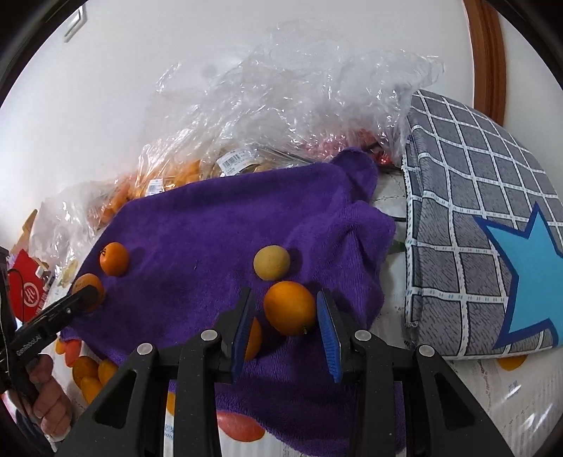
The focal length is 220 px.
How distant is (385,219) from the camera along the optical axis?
0.439 ft

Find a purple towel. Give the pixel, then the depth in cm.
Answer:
(211,229), 22.8 cm

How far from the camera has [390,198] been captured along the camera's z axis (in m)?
0.207

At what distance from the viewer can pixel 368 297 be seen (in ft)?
0.359

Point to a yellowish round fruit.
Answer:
[272,262]

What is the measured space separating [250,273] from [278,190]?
0.096 m

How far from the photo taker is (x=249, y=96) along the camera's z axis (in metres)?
0.258

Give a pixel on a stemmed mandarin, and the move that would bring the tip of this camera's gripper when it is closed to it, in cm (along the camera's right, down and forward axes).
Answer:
(114,258), offset (-20.1, -1.3, 6.9)

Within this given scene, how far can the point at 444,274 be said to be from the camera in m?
0.115

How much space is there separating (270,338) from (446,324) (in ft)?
0.364

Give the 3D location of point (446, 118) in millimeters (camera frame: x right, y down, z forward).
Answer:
(195, -146, 177)

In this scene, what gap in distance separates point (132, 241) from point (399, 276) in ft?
1.047

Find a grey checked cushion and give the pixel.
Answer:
(475, 211)

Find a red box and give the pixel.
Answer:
[26, 281]

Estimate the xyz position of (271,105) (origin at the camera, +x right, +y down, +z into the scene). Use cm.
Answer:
(-1.8, -18.3, 25.6)

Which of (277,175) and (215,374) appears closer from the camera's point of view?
(215,374)

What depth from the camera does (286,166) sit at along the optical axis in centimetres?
24.3

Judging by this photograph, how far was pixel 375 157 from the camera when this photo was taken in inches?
9.30

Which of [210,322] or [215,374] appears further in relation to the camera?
[210,322]

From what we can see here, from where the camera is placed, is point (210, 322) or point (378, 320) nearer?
point (378, 320)

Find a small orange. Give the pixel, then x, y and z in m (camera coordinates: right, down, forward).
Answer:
(290, 308), at (0.003, 0.038, 0.117)

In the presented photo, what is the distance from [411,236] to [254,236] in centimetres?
13.8

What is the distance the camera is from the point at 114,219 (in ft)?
0.848
